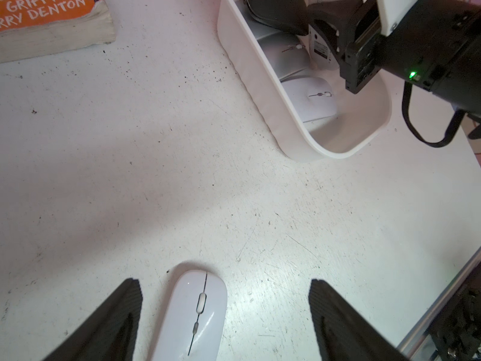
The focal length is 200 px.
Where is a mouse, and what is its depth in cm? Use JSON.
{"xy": [193, 322], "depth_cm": 18.0}
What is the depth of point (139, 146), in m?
0.215
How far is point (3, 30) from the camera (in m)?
0.172
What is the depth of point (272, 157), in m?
0.266
